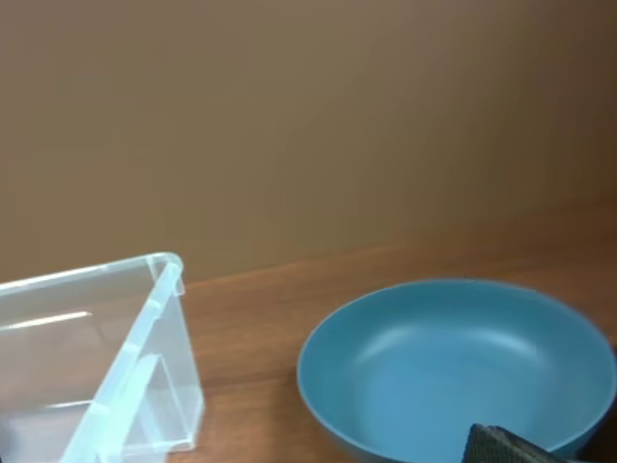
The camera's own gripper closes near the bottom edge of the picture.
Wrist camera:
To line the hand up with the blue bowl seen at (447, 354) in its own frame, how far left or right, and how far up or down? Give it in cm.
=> 17 to the right / 16 down
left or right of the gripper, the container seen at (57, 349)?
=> left
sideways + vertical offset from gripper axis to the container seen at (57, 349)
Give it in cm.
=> 17 to the left / 18 down
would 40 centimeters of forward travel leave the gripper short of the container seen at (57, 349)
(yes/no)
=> No.
